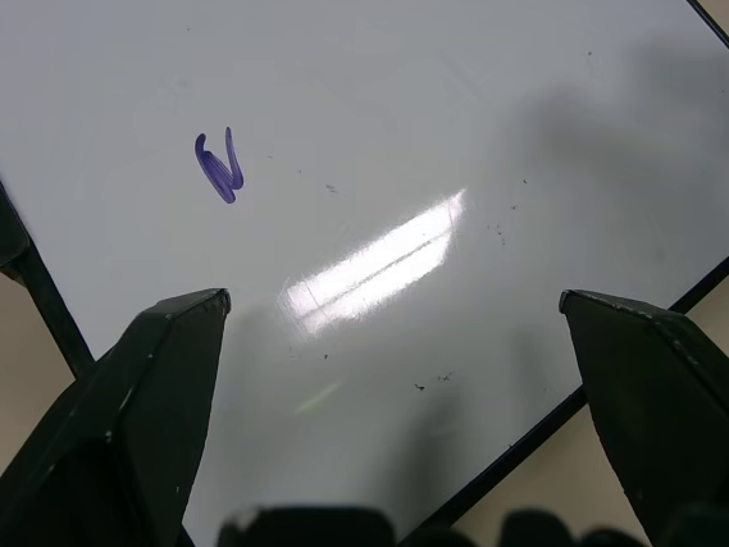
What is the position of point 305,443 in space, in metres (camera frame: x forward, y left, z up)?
(0.123, 0.014, -0.041)

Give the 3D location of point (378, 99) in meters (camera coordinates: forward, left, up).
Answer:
(0.165, -0.005, 0.058)

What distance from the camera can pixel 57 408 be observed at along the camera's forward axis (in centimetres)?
6.3

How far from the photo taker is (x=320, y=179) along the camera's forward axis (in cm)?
14.9

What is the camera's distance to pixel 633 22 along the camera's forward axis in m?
0.213

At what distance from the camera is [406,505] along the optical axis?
125 mm

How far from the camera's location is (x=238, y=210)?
139 mm

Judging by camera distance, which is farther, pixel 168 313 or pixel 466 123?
pixel 466 123

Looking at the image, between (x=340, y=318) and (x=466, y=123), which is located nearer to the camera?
(x=340, y=318)

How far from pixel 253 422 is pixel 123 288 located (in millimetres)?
46

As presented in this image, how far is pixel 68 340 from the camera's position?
0.384 ft

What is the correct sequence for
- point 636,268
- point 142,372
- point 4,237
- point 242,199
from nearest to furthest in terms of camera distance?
point 142,372 < point 4,237 < point 242,199 < point 636,268

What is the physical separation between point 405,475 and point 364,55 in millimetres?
132

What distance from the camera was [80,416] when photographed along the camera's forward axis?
0.061m

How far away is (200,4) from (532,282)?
0.453ft

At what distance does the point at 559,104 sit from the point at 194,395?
16.5 cm

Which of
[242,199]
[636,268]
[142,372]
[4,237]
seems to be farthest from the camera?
[636,268]

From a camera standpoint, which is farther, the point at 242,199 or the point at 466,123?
the point at 466,123

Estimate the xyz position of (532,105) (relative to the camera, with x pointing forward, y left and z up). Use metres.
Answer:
(0.182, -0.061, 0.061)

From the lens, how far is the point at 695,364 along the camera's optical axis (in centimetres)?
7.0

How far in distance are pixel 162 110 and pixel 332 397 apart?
95 millimetres

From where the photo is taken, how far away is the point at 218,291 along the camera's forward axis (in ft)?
0.348

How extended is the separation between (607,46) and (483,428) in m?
0.164
